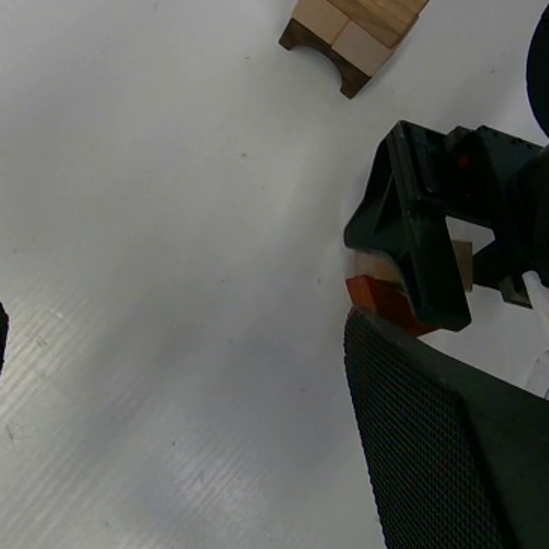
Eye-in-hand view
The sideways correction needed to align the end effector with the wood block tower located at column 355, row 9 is 9 centimeters right.
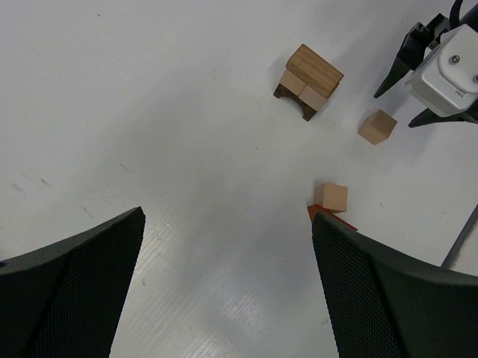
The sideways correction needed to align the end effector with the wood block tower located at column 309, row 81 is 8 centimeters right.
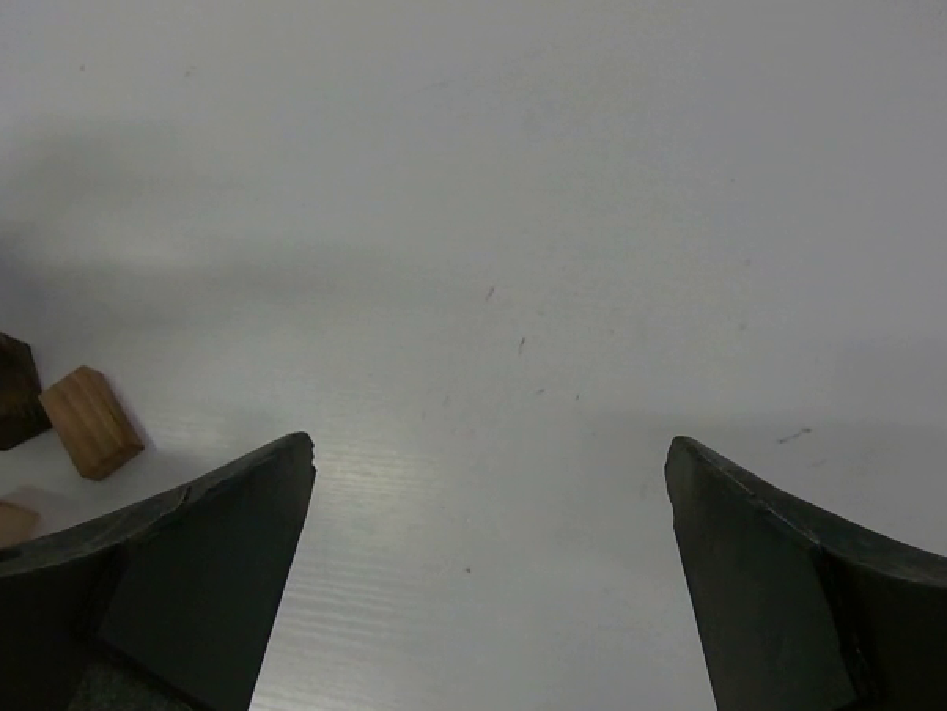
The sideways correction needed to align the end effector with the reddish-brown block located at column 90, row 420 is 22 centimeters left.
